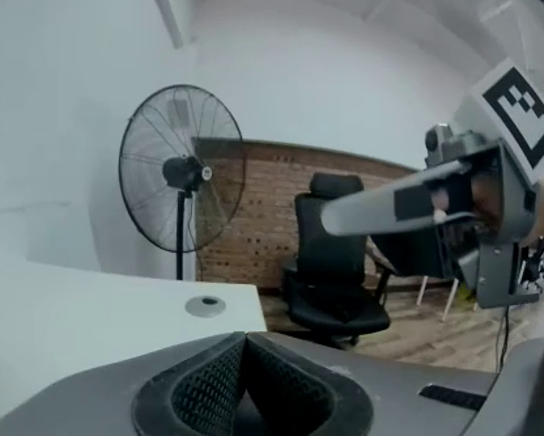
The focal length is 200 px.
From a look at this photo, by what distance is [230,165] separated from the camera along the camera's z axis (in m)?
1.16

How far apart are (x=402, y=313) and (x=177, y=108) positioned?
2415 millimetres

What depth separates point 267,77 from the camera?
5.096 feet

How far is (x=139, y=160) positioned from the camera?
0.62 metres

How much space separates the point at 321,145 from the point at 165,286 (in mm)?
1706

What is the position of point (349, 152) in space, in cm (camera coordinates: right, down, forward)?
(72.3, -60.5, 178.0)

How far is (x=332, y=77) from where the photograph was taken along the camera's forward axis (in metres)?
1.66

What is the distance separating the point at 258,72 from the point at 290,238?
1528mm

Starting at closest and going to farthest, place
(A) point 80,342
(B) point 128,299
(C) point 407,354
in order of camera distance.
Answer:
(A) point 80,342, (B) point 128,299, (C) point 407,354

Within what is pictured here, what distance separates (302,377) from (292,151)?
6.108 ft

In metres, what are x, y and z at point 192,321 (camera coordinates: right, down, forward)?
(-0.109, 0.146, 0.241)

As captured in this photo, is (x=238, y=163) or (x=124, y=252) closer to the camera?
(x=124, y=252)

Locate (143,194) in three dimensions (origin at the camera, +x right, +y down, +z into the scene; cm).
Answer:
(-48.9, -10.0, 65.9)

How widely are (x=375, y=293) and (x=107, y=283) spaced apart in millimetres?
1238

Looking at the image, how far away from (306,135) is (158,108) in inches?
51.15

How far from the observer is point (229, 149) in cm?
111.8

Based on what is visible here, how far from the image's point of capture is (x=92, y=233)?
55.9 centimetres

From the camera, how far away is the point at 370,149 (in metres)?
1.81

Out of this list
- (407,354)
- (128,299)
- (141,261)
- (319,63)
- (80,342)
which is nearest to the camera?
(80,342)

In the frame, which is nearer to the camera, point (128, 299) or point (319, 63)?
point (128, 299)

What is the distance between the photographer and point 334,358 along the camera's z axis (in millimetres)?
65

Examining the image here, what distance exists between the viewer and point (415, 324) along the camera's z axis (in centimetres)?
152.3
